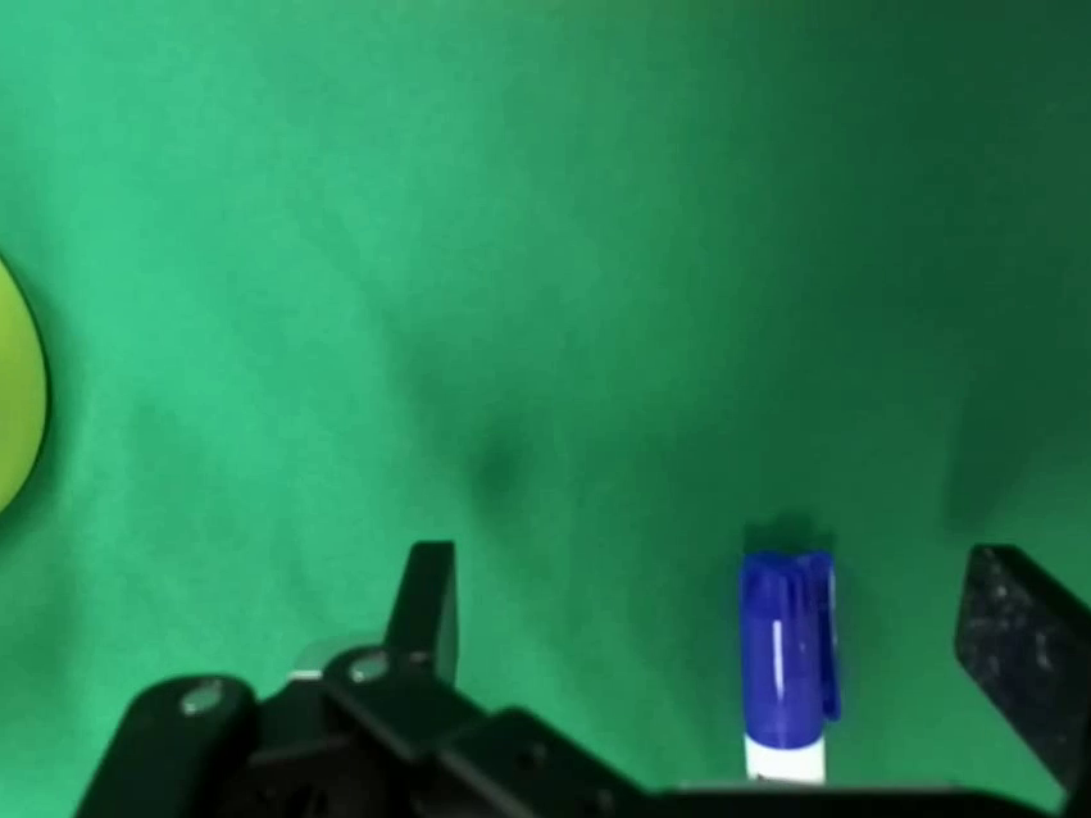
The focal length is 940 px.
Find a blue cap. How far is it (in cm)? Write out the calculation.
Location: (786, 585)
Edge pixels: (784, 555), (794, 747)
Span in the image = sqrt((794 - 784)**2 + (747 - 555)**2) = 192 px
Physical span ~ 3.8 cm
Distance from the camera = focal length * physical span / span in the image = 940 * 3.8 / 192 = 18.6 cm
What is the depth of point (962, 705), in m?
0.200
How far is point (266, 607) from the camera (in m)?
0.204
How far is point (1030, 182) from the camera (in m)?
0.168
